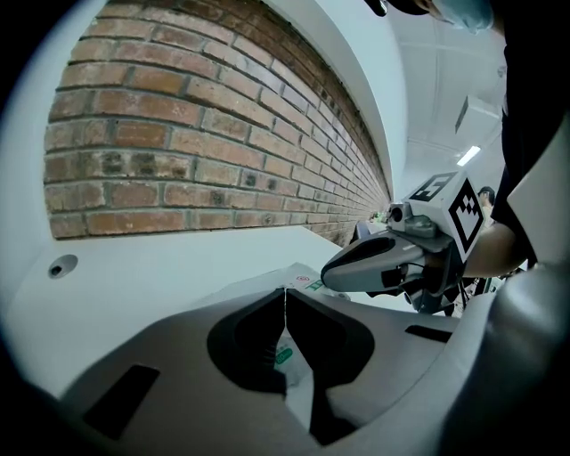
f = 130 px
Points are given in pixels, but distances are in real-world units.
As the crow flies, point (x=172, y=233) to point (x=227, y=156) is twenty-three centimetres.
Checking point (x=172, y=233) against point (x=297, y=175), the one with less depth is point (x=172, y=233).
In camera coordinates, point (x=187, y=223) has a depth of twenty-nine centimetres.
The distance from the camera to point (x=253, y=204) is forty-one centimetres.
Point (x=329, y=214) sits eighty-one centimetres from the camera.
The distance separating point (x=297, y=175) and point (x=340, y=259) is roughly forty-one centimetres.
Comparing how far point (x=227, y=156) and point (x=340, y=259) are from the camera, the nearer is point (x=340, y=259).
